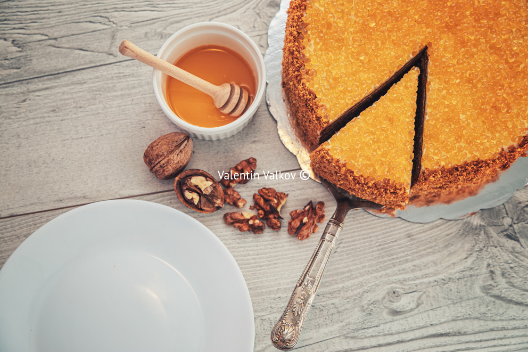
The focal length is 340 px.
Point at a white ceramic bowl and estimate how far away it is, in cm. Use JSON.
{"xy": [206, 39], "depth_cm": 27.4}
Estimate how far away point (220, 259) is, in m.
0.254
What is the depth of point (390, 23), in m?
0.247
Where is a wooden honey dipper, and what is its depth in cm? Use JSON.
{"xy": [218, 94], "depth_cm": 25.8}
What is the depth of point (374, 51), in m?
0.248
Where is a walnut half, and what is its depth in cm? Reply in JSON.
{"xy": [199, 191], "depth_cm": 27.6}
